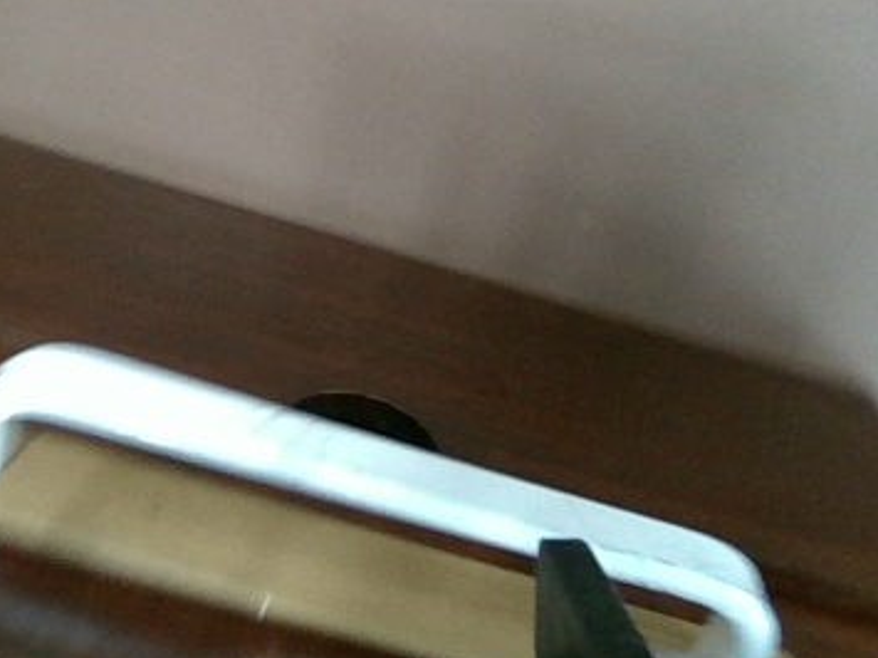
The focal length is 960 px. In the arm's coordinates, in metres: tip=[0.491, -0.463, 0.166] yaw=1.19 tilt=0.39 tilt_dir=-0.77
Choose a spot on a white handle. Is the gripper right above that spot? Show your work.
White handle: at (359, 461)
Going straight down, the gripper lands at: (280, 491)
Offset right in the picture ≈ 0.016 m
Offset up in the picture ≈ 0.006 m
Picture right, in the arm's axes = (cos(yaw), sin(yaw)) = (cos(1.19), sin(1.19)) = (0.372, 0.928)
Picture up, in the arm's axes = (-sin(yaw), cos(yaw)) = (-0.928, 0.372)
Move = offset right × picture right + offset up × picture up = 0.016 × (0.372, 0.928) + 0.006 × (-0.928, 0.372) = (0.000, 0.017) m
New position = tip + move = (0.491, -0.463) + (0.000, 0.017) = (0.491, -0.446) m
Length of the move = √(0.000² + 0.017²) = 0.017 m
Lined up (within 0.02 m)? 0.017 < 0.02, so yes
